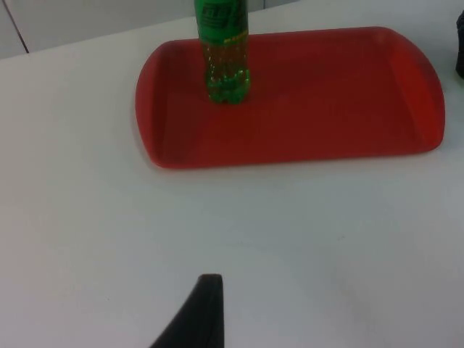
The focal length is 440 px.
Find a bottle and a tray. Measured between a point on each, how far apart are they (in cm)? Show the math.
Bottle: pixel (221, 18), depth ≈ 49.1 cm
Tray: pixel (338, 93), depth ≈ 59.2 cm
Gap in the image plane ≈ 16.5 cm
Depth gap = 59.2 − 49.1 = 10.1 cm
Straight-line distance = √(gap in the image plane² + depth gap²) = √(16.5² + 10.1²) = 19.3 cm
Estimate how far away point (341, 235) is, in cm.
45.7
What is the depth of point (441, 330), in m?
0.391
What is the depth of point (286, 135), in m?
0.546
